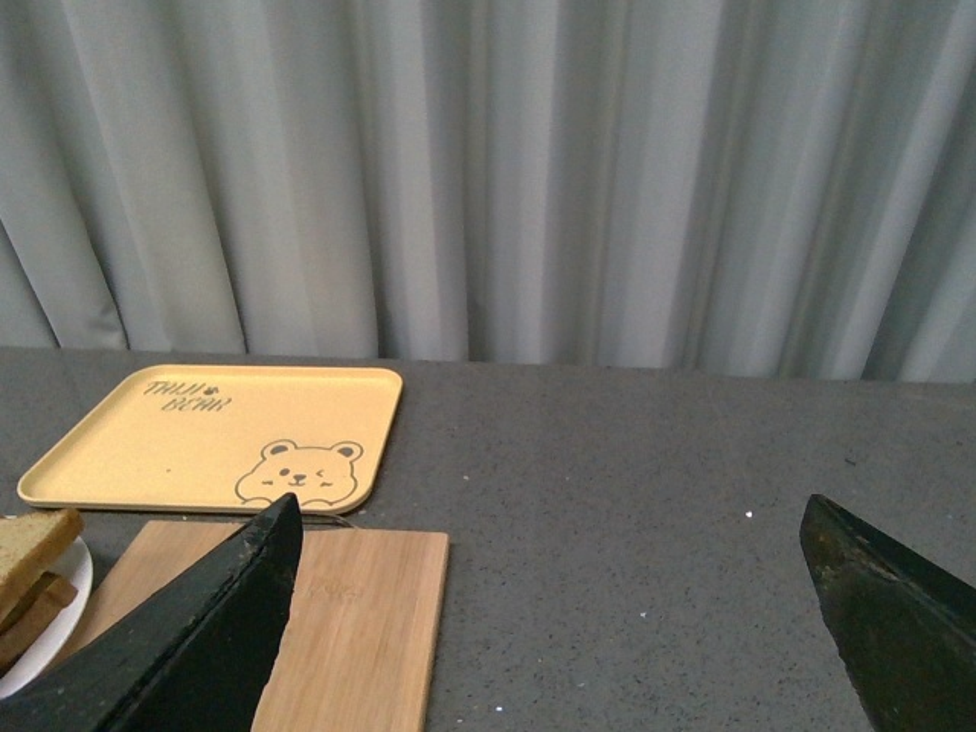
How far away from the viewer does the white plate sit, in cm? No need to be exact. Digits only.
42

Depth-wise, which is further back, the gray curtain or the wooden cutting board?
gray curtain

